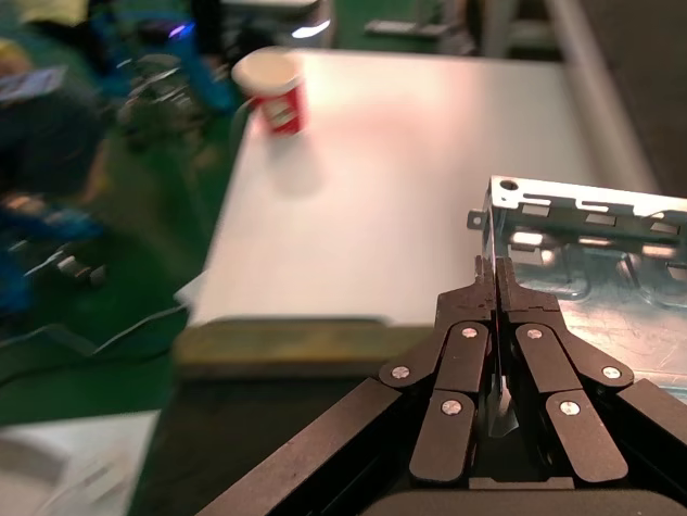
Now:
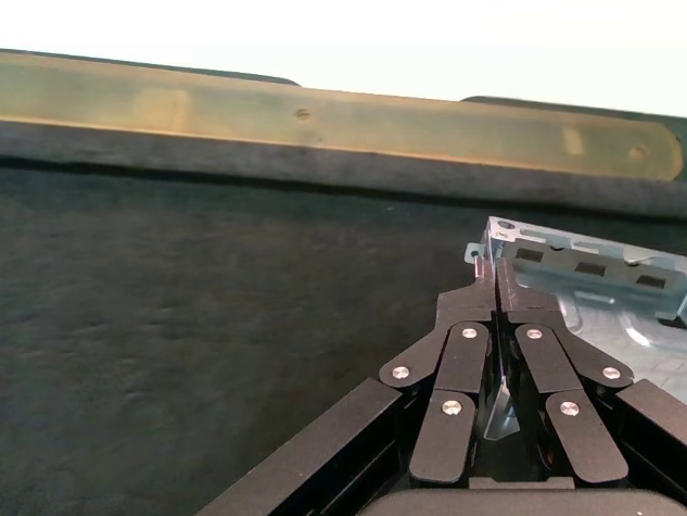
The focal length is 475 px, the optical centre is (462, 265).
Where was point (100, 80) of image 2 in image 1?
[293, 323]
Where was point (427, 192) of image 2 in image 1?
hidden
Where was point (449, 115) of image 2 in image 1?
hidden
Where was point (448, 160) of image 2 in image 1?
hidden
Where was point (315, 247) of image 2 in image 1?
hidden
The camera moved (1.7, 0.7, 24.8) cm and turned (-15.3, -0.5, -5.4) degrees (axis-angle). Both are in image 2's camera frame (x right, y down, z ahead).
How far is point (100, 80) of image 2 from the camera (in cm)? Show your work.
Same point in image 1: (293, 323)
Lens distortion: small
Corrected for the turn = (293, 323) rotated by (15.3, 0.5, 5.4) degrees = (298, 179)
Shift in x = 298 - 100 = 198 px
Pixels from centre = 298 - 462 = -164 px
Depth = (focal length * move right - pixels from centre * move ahead) / shift = (475 * 1.7 - (-164) * 24.8) / 198 = (807.5 - (-4067.2)) / 198 = 4874.7 / 198 = 24.6 cm
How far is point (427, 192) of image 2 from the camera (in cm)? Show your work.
Same point in image 1: hidden, so can't triangulate
Depth ~ 24.4 cm
